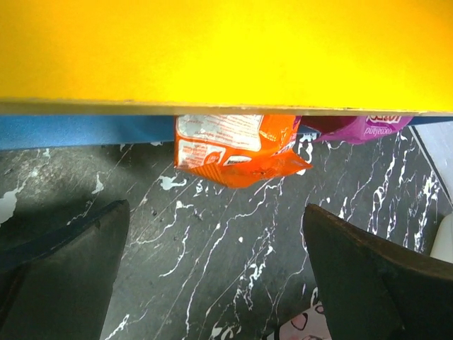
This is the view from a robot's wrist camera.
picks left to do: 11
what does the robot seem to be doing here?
It looks to be reaching for one of the packets under the yellow panel.
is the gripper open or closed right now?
The gripper is open.
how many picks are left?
11 picks
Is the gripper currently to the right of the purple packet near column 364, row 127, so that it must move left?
No.
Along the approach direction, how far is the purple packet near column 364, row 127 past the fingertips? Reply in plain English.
In the gripper's forward direction, the gap from the tips to the purple packet near column 364, row 127 measures 9.9 cm.
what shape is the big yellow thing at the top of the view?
Long, flat and straight-edged
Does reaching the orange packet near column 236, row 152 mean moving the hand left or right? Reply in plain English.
To line up with the orange packet near column 236, row 152, the gripper must shift right.
